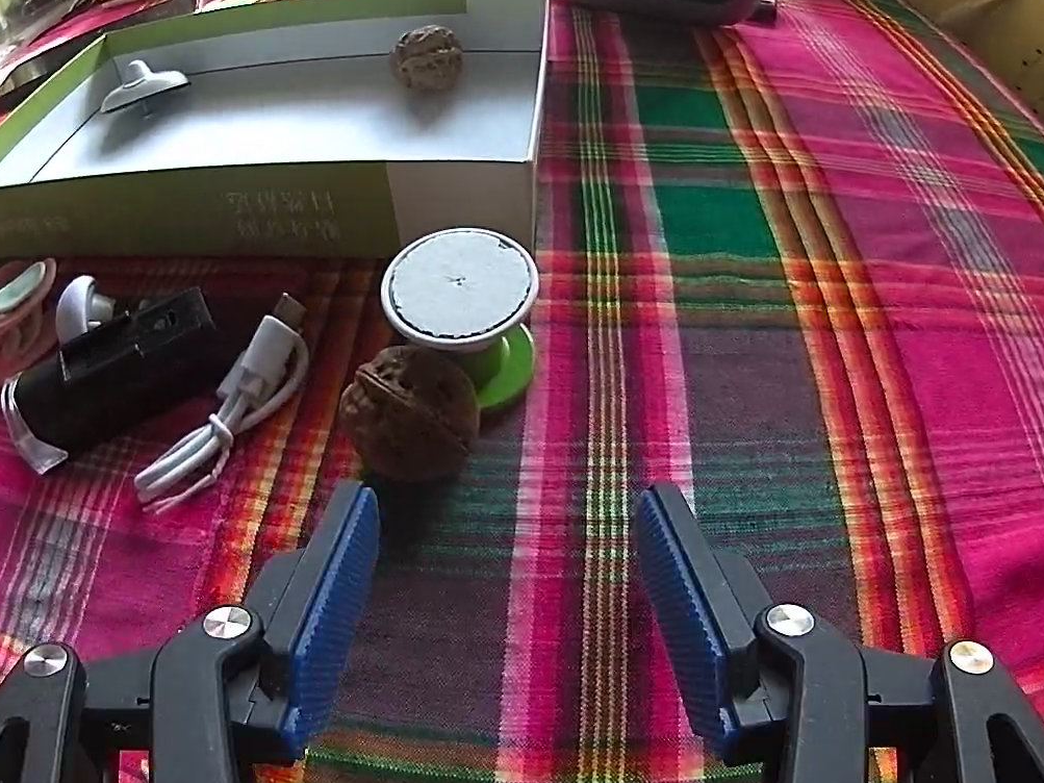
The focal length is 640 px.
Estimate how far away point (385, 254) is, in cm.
18.1
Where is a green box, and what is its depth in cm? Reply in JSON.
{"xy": [265, 184], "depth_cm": 16.4}
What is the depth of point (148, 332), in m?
0.15
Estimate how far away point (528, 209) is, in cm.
16.4
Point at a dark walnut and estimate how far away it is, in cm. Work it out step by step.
Pixel: (410, 415)
Opposite edges: (341, 403), (478, 426)
Apparent size = sqrt((478 - 341)^2 + (426 - 403)^2) = 139 px
True size ≈ 2.9 cm
Distance = focal length * true size / apparent size = 640 * 2.9 / 139 = 13.4 cm
